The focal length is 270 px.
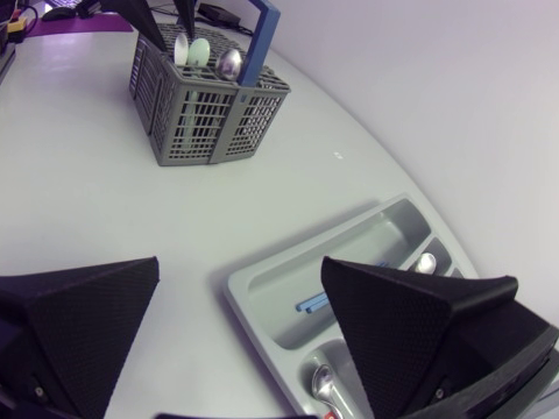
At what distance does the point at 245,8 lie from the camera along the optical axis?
0.970m

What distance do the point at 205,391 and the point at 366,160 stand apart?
21.54 inches

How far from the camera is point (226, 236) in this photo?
0.902 feet

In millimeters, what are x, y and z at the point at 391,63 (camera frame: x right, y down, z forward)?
(333, -403, 621)

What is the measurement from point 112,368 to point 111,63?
0.553 metres

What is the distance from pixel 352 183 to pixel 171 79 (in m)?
0.358

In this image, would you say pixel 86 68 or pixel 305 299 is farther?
pixel 86 68

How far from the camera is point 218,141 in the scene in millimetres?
299

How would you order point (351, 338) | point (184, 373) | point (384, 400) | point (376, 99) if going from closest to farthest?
point (384, 400)
point (351, 338)
point (184, 373)
point (376, 99)

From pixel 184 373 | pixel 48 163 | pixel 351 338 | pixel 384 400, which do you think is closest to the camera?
pixel 384 400

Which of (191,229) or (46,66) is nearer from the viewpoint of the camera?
(191,229)

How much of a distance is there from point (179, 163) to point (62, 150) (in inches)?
6.01

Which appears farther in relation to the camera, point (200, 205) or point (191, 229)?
point (200, 205)

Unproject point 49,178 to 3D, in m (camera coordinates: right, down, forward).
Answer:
(-0.243, -0.030, 0.202)

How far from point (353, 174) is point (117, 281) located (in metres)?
0.490

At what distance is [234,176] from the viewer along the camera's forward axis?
1.117 ft

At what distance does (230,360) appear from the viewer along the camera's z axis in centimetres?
19.5

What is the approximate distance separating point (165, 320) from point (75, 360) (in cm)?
16.6

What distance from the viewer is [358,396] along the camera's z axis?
20.5 cm

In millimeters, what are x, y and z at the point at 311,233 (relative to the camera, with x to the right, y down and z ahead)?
(42, 31, 340)

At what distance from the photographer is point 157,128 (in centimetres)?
27.7

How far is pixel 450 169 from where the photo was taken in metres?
0.585

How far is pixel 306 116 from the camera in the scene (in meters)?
0.586
